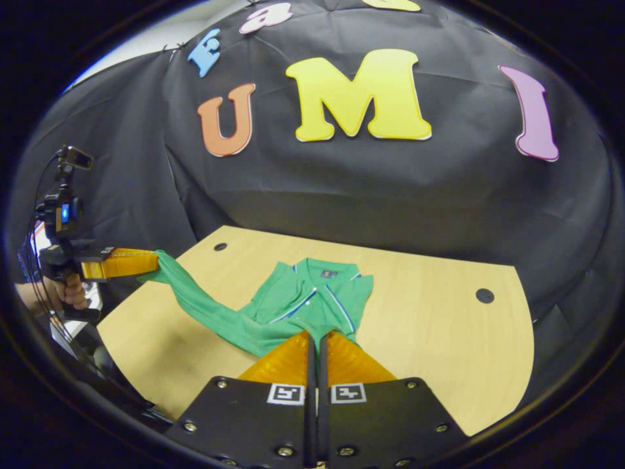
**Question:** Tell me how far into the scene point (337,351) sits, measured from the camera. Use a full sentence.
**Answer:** In this image, the depth of point (337,351) is roughly 104 mm.

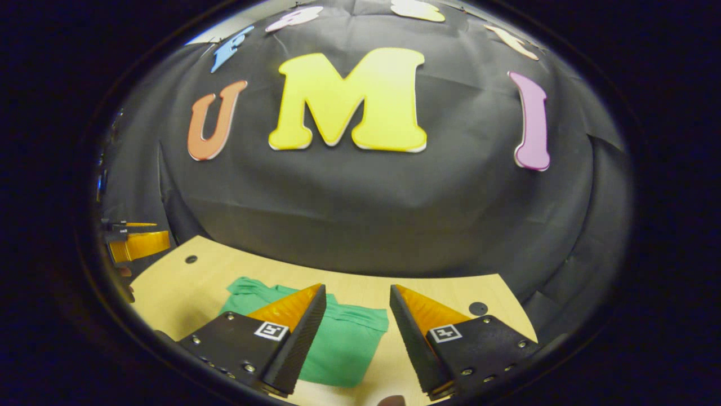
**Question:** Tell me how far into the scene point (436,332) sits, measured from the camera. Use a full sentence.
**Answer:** In this image, the depth of point (436,332) is roughly 61 mm.

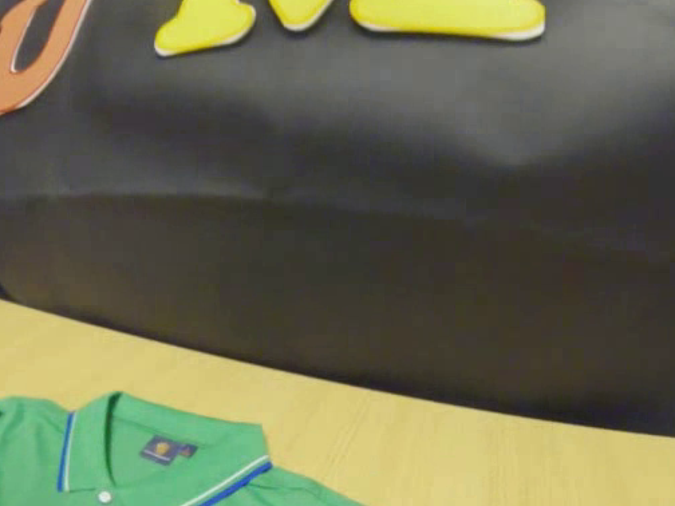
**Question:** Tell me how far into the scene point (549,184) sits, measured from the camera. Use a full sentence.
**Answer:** In this image, the depth of point (549,184) is roughly 282 mm.

